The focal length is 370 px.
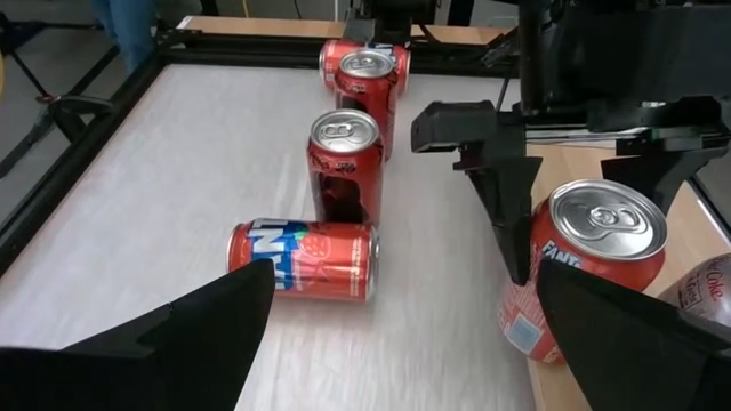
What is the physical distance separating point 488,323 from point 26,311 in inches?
15.92

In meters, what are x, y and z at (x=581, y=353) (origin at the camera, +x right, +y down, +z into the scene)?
(0.050, 0.034, 0.086)

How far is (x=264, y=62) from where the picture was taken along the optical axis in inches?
22.78

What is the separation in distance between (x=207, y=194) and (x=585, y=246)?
1.211ft

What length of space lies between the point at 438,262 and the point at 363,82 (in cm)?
18.7

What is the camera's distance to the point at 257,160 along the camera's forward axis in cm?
44.7

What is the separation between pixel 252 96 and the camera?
20.91 inches

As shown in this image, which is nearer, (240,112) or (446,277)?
(446,277)

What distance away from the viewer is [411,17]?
1.785 feet

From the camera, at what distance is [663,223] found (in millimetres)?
183

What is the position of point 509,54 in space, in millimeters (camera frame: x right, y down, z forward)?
(217, -237, 563)

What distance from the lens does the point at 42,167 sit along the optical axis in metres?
1.555

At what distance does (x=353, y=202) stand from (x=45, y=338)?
282mm

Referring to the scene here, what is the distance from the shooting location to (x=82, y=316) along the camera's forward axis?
1.044 feet

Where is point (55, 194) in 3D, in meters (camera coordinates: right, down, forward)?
(-0.338, -0.015, 0.395)

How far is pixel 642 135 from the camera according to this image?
0.195 meters

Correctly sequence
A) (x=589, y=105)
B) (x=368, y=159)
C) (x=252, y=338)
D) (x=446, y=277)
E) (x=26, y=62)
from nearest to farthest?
(x=252, y=338)
(x=589, y=105)
(x=368, y=159)
(x=446, y=277)
(x=26, y=62)

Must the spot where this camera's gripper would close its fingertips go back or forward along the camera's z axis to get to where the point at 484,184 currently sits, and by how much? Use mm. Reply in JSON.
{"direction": "forward", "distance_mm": 91}

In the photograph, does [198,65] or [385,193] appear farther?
[198,65]

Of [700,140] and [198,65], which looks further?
[198,65]

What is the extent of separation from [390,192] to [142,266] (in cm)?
26.1

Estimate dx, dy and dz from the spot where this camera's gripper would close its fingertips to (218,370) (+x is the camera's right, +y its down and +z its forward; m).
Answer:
(-0.041, 0.014, -0.033)

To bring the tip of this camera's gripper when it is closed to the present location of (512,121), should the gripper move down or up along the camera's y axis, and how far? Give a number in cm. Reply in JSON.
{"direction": "up", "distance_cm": 6.2}

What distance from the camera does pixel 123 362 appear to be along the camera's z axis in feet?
0.168

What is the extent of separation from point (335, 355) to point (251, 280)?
0.237 m

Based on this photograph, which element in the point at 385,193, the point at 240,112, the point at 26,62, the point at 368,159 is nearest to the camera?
the point at 368,159

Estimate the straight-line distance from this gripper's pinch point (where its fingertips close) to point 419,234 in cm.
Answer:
27.6
